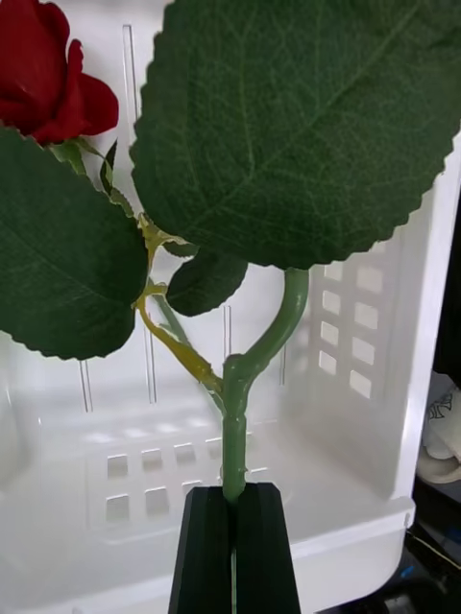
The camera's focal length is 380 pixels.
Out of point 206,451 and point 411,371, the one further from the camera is point 206,451.
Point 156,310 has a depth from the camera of 11in.
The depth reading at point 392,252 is 9in.
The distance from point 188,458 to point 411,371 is 7in.
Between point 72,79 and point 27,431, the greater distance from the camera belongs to point 27,431.
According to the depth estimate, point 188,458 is 11in from the camera.
